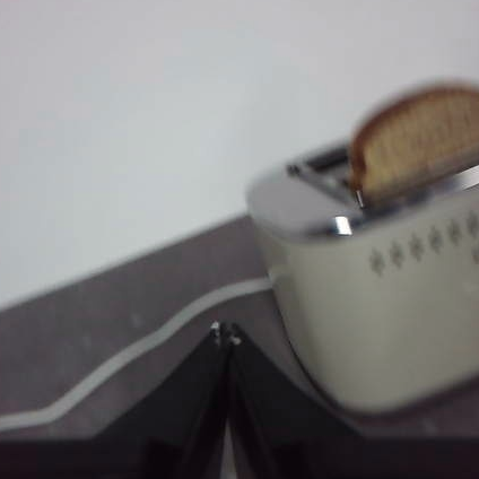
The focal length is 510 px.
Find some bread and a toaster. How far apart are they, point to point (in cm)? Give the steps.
Bread: at (440, 127), depth ≈ 32.8 cm
Toaster: at (412, 293), depth ≈ 33.3 cm
Difference across the image ≈ 10.7 cm
Depth difference = 33.3 − 32.8 = 0.5 cm
Straight-line distance = √(difference across the image² + depth difference²) = √(10.7² + 0.5²) = 10.7 cm
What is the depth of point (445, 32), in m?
0.827
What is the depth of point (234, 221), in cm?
81.5
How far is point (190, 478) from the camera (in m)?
0.082
